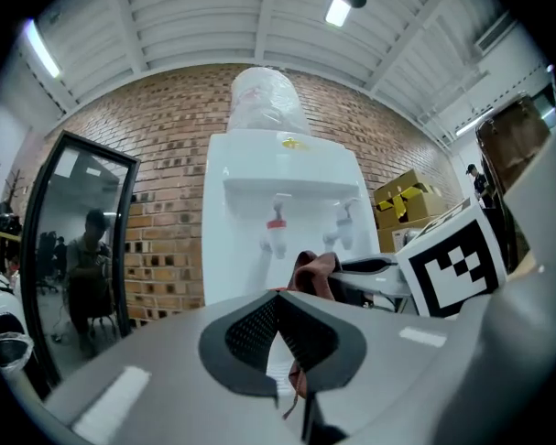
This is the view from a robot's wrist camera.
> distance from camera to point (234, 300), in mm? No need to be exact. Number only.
86
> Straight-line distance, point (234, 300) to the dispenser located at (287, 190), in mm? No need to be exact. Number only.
183
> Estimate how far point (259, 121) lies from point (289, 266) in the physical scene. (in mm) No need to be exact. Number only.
321
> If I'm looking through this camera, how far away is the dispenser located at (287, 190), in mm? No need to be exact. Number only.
226
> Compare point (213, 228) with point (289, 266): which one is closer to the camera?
point (213, 228)
